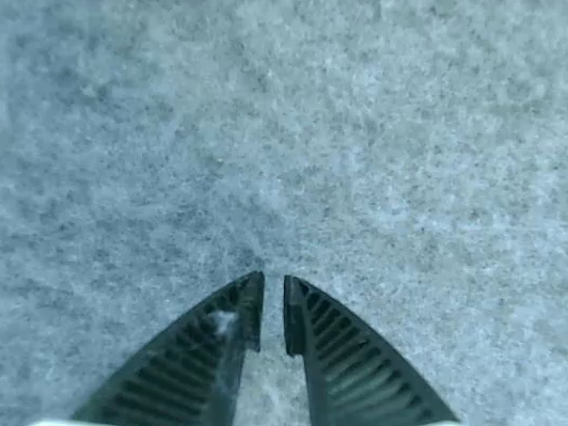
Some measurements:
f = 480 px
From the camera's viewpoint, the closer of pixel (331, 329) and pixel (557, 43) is pixel (331, 329).
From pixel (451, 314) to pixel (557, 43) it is 9.0 centimeters.
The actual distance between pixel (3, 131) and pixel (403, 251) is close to 11.5 centimeters.
